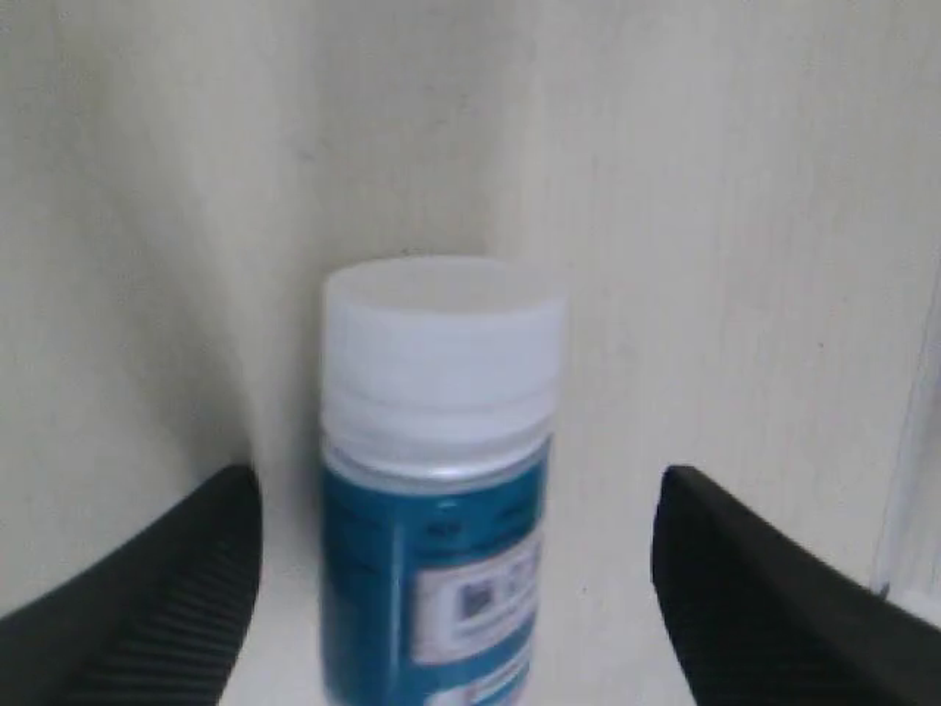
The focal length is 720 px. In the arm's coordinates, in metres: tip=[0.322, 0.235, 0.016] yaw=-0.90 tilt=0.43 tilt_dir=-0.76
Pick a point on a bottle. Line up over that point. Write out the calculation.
Bottle: at (440, 471)
Spot straight below the gripper: (465, 513)
Gap right in the picture ≈ -0.011 m
Gap up in the picture ≈ 0.018 m
Picture right, in the arm's axes = (cos(yaw), sin(yaw)) = (cos(-0.90), sin(-0.90)) = (0.622, -0.783)
Picture up, in the arm's axes = (-sin(yaw), cos(yaw)) = (0.783, 0.622)
Move = gap right × picture right + gap up × picture up = -0.011 × (0.622, -0.783) + 0.018 × (0.783, 0.622) = (0.007, 0.020) m
Target = tip + move = (0.322, 0.235) + (0.007, 0.020) = (0.329, 0.255) m
Distance to move = √(0.007² + 0.020²) = 0.021 m
Already lined up (within 0.02 m)? 0.021 ≥ 0.02, so no
